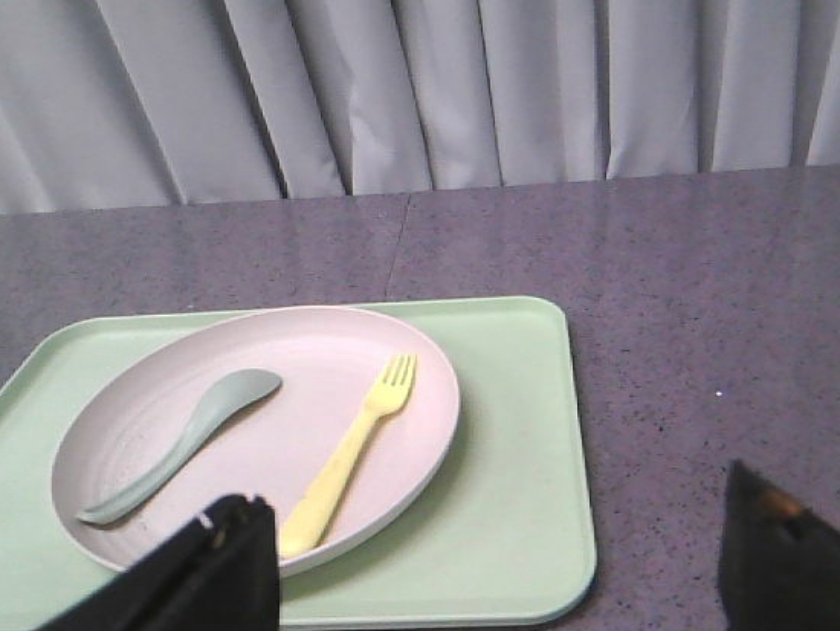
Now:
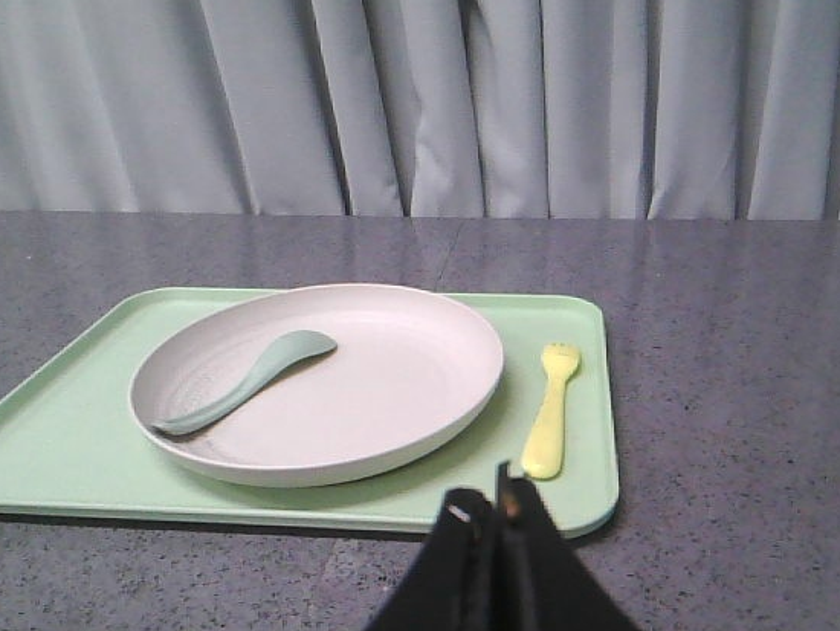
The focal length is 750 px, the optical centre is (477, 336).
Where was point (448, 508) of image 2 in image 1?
on the gripper
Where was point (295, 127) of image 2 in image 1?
[214, 108]
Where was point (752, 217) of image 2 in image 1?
[716, 169]
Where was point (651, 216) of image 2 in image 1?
[610, 175]
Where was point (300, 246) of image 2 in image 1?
[235, 244]
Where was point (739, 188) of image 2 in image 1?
[702, 138]
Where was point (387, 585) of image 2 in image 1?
out of view
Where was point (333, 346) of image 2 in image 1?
[278, 383]
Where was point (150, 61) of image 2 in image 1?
[40, 47]
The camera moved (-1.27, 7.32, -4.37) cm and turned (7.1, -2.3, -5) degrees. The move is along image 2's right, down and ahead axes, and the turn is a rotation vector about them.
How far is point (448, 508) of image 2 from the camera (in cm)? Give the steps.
Same point in image 1: it moves with the camera, so can't triangulate
Estimated depth ≈ 10.4 cm
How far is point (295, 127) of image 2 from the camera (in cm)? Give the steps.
Same point in image 1: (214, 108)
Lens distortion: small
Corrected for the turn = (214, 108) rotated by (-7.1, 2.3, 5) degrees = (271, 189)
Disparity in y = 189 - 127 = 62 px
Pixels from centre = 189 - 336 = -147 px
Depth = (focal length * move down - pixels from centre * move ahead) / disparity = (750 * 7.32 - (-147) * (-4.37)) / 62 = (5490 - 642.39) / 62 = 4847.61 / 62 = 78.2 cm
